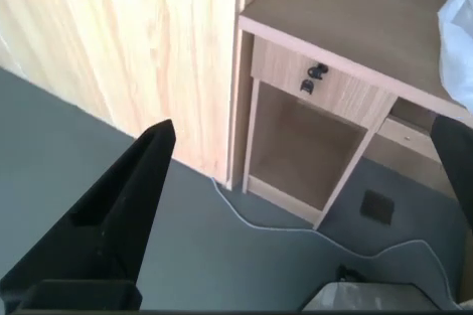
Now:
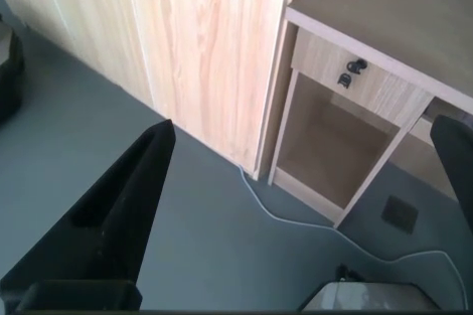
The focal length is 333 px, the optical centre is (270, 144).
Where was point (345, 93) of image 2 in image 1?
[309, 98]
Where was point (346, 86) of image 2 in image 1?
[309, 91]
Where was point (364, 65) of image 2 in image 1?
[325, 70]
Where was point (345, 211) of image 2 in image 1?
[323, 212]
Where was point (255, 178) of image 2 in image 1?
[228, 188]
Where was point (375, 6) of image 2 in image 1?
[331, 7]
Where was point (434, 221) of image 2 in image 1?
[410, 211]
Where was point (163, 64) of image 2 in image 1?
[118, 82]
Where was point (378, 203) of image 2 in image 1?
[355, 199]
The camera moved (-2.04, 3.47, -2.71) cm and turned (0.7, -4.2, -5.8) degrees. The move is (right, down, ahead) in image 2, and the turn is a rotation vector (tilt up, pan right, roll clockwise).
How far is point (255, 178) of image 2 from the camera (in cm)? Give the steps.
In image 1: (228, 188)
Lens distortion: small
With the camera's turn undone = (228, 188) rotated by (-0.7, 4.2, 5.8) degrees = (248, 189)
Shift in y = 189 - 178 = 11 px
Pixels from centre = 189 - 144 = 45 px
Depth = (focal length * move down - pixels from centre * move ahead) / shift = (333 * 3.47 - 45 * (-2.71)) / 11 = (1155.51 - (-121.95)) / 11 = 1277.46 / 11 = 116.1 cm
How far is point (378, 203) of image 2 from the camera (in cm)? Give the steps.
In image 1: (355, 199)
Lens distortion: small
With the camera's turn undone = (355, 199) rotated by (-0.7, 4.2, 5.8) degrees = (375, 214)
Shift in y = 214 - 203 = 11 px
Pixels from centre = 214 - 144 = 70 px
Depth = (focal length * move down - pixels from centre * move ahead) / shift = (333 * 3.47 - 70 * (-2.71)) / 11 = (1155.51 - (-189.7)) / 11 = 1345.21 / 11 = 122.3 cm
